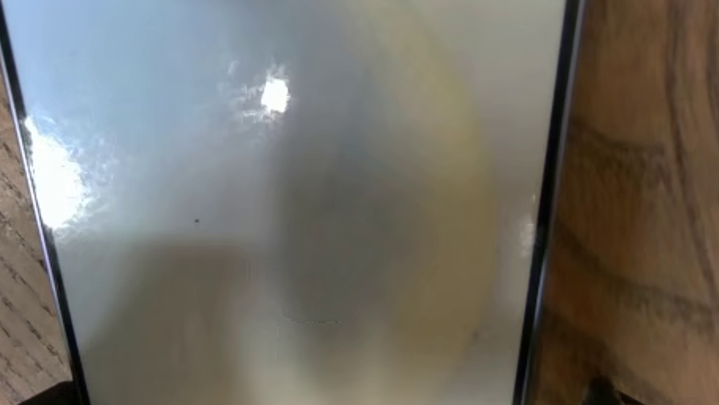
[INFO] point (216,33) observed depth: 6.8 centimeters
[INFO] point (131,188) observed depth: 7.5 centimeters
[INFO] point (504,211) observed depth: 7.7 centimeters
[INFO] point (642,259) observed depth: 8.6 centimeters
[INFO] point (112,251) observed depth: 7.8 centimeters
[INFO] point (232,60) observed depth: 6.9 centimeters
